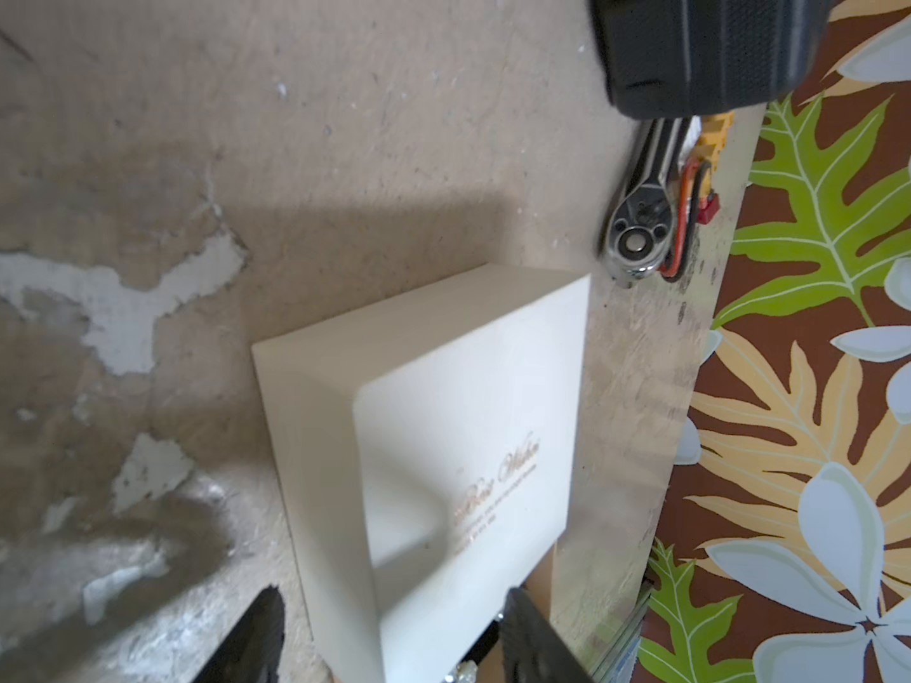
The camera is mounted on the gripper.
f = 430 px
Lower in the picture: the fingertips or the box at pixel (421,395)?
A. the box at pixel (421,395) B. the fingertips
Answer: B
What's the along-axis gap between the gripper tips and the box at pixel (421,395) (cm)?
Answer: 1.1 cm
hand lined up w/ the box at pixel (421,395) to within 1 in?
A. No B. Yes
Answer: A
